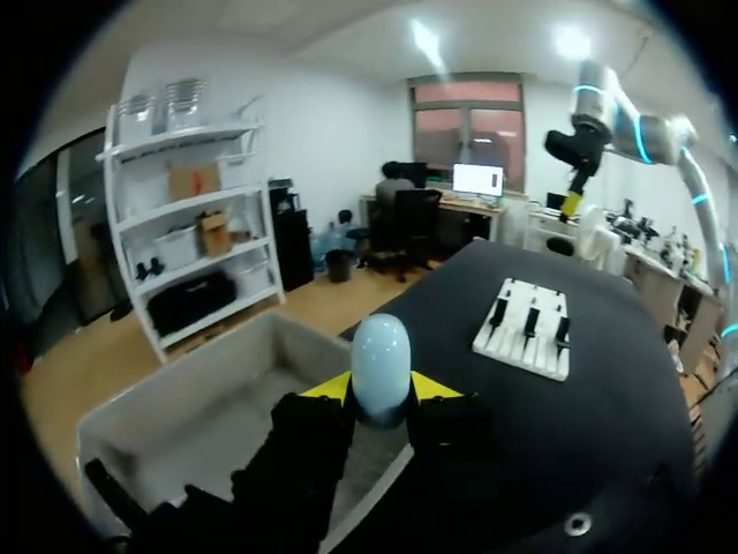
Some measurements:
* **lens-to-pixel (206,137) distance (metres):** 1.15
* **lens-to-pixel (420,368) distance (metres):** 0.30
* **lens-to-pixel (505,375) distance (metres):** 0.27
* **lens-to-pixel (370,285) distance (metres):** 2.18
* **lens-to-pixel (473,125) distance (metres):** 2.49
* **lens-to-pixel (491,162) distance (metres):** 2.54
